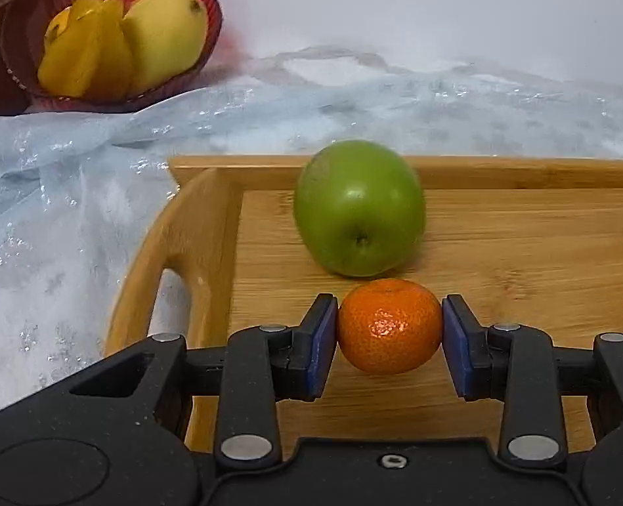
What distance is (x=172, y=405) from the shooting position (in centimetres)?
8.7

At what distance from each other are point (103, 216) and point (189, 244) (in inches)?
3.39

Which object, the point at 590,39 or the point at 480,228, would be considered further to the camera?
the point at 590,39

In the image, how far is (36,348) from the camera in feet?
0.66

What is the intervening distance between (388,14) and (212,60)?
0.21 metres

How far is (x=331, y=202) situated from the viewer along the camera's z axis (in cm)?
19.6

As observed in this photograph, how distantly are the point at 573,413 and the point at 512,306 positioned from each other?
6.2cm

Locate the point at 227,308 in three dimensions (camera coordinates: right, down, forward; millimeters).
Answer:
(-37, 24, 211)

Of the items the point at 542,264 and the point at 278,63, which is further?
the point at 278,63

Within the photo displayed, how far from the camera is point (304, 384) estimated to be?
105 millimetres

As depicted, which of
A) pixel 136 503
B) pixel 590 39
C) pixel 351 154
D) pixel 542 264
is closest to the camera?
pixel 136 503

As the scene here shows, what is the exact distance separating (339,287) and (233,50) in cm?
42.4

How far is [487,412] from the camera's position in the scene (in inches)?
6.80

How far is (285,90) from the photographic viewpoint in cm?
38.3

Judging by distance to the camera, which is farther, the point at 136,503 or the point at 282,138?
the point at 282,138

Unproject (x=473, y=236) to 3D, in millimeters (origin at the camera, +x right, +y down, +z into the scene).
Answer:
(84, -8, 247)

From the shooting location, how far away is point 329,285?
222mm

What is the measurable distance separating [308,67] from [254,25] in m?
0.12

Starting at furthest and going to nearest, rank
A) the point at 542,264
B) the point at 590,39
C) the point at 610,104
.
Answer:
1. the point at 590,39
2. the point at 610,104
3. the point at 542,264

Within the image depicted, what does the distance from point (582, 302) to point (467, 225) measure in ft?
0.25

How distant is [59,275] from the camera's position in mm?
234

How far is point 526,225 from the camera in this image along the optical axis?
0.25m

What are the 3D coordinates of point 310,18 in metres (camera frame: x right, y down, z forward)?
(-0.007, -0.272, 0.526)
